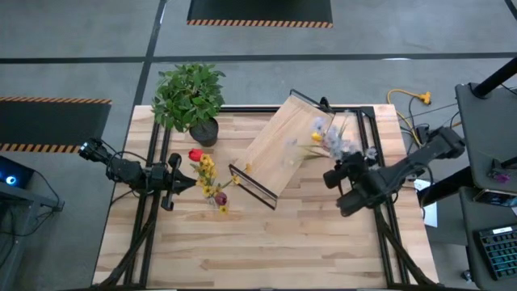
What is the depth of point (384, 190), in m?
0.633
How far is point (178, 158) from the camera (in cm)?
88.7
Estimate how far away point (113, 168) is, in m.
0.858
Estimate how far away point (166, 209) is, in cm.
79.6
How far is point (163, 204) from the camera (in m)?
0.778
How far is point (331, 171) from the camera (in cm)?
78.6
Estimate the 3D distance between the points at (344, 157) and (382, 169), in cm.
11.6
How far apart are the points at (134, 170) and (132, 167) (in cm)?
1.5
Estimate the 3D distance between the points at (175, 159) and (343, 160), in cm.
52.9
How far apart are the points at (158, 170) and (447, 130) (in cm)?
82.9
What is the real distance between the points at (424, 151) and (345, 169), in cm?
19.9
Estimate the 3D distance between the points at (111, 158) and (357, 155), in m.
0.797
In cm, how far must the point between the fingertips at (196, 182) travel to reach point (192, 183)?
1.4
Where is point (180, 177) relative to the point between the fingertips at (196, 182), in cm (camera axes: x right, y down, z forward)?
-5.1, -1.6, -0.4
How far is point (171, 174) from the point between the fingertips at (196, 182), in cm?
8.7
